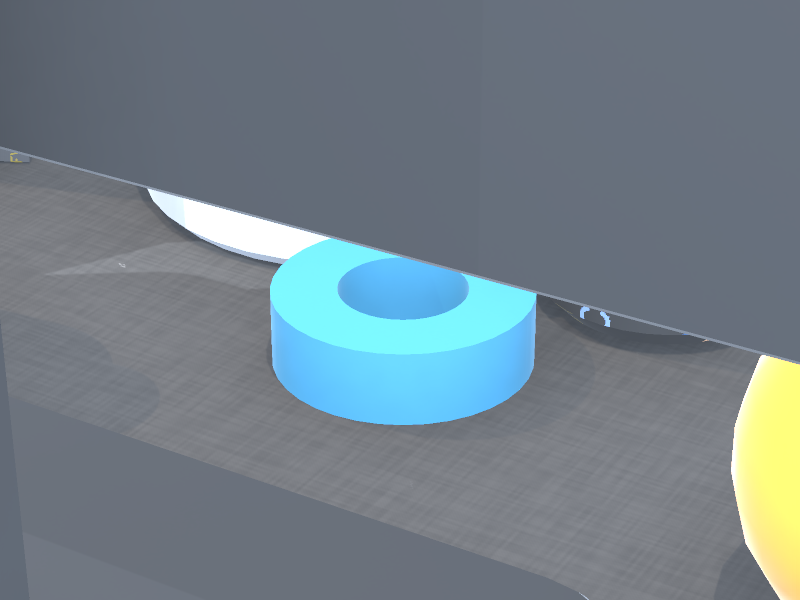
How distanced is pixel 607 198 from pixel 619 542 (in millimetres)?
191

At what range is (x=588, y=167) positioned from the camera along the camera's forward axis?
0.893ft

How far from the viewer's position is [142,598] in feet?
1.369

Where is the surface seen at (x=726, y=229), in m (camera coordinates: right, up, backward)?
(0.041, 0.009, -0.265)

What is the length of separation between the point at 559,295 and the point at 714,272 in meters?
0.024

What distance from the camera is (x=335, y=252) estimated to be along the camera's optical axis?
529 mm

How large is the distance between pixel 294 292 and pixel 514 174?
235 mm

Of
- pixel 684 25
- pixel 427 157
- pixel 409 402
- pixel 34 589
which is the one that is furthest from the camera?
pixel 409 402

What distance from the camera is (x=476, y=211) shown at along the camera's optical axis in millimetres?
284

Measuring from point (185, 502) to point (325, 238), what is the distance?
0.124 meters

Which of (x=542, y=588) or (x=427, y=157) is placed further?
(x=542, y=588)

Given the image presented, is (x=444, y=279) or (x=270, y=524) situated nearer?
(x=270, y=524)

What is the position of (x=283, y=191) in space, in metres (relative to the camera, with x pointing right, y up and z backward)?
(-0.017, 0.015, -0.301)

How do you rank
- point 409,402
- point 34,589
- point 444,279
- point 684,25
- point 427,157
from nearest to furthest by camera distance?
point 684,25 < point 427,157 < point 34,589 < point 409,402 < point 444,279

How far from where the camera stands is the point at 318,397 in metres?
0.497

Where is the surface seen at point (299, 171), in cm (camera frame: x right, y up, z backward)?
(-1.4, 1.8, -29.7)

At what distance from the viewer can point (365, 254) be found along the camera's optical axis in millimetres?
528

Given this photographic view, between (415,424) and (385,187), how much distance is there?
0.207 m

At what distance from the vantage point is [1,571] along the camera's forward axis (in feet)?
1.175

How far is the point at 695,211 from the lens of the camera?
0.267 meters

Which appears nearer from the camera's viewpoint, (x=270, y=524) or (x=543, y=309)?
(x=270, y=524)

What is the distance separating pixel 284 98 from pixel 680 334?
0.797 feet

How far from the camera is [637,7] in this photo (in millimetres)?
259
